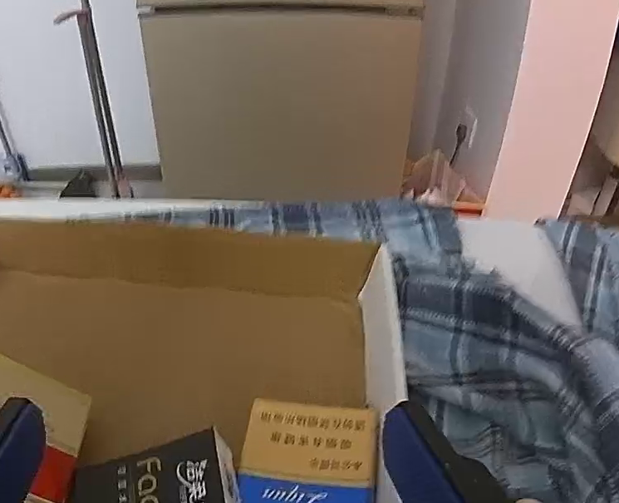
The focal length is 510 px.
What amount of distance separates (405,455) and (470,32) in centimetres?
135.2

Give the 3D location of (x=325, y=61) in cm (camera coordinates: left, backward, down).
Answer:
(-3.9, -89.7, -34.6)

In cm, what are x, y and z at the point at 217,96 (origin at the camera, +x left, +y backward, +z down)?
(17.0, -94.0, -29.8)

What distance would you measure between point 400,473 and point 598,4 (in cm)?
114.7

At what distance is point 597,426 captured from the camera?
184mm

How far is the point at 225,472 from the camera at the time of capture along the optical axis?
164 millimetres

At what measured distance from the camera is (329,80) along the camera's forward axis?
921 mm

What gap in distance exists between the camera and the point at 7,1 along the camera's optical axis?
1.182 meters

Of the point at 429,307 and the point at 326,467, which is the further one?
the point at 429,307

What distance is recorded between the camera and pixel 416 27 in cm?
85.5

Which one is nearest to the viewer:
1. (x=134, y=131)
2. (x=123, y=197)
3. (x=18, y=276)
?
(x=18, y=276)

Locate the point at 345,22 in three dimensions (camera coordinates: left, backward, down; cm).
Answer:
(-7.7, -84.8, -40.6)

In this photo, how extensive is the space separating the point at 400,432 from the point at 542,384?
0.470ft

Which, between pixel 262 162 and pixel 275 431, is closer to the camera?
pixel 275 431

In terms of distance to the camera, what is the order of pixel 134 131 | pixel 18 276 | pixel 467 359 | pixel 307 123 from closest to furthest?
pixel 467 359 → pixel 18 276 → pixel 307 123 → pixel 134 131

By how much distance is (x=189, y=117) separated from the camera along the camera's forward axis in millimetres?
966

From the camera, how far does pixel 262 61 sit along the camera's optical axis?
2.936 feet

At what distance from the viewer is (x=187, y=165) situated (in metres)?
1.044

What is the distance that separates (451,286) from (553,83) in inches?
38.19

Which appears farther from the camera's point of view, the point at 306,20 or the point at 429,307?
the point at 306,20

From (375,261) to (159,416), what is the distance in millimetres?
126

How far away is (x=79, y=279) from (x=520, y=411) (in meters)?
0.243

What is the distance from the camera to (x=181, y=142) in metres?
1.006
